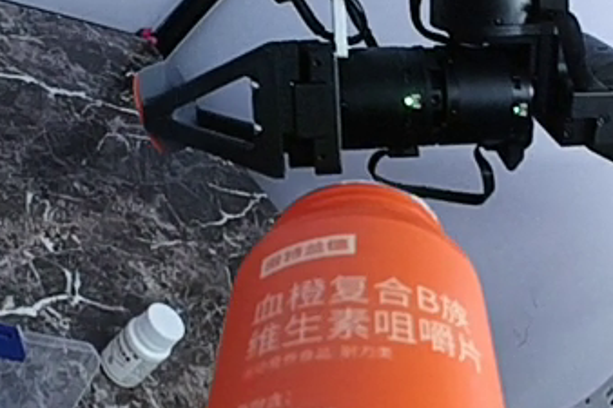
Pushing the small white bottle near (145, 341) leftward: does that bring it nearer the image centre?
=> no
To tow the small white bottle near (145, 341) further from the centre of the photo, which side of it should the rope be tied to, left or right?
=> left
